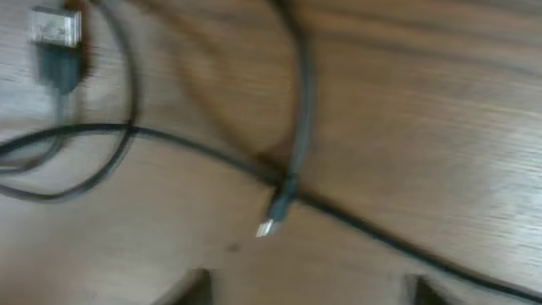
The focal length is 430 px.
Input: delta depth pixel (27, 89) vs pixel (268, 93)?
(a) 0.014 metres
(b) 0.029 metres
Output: (b) 0.029 metres
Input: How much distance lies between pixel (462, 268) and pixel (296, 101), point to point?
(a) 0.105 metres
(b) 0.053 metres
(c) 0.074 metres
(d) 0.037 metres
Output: (a) 0.105 metres
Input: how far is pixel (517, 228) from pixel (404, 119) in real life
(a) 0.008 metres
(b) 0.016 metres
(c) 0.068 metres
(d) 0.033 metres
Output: (c) 0.068 metres
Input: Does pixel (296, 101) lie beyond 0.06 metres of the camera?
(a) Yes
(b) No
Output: (a) Yes
